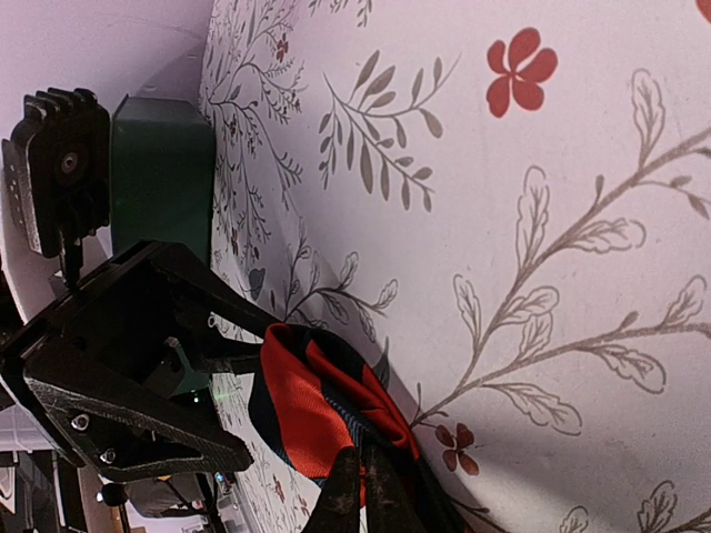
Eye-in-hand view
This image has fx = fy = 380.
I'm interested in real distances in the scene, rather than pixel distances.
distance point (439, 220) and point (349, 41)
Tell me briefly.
approx 0.067 meters
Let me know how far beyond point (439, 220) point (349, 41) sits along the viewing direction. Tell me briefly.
0.024 meters more distance.
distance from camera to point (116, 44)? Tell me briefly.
Roughly 0.334 meters from the viewpoint.
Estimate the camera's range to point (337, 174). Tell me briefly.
It's about 0.115 meters away.
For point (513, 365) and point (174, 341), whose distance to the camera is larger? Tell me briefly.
point (174, 341)
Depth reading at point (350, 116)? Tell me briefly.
0.106 meters from the camera.
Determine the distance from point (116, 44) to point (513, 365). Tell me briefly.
Straight line: 0.498 meters.
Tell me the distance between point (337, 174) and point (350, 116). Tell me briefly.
Straight line: 0.019 meters.
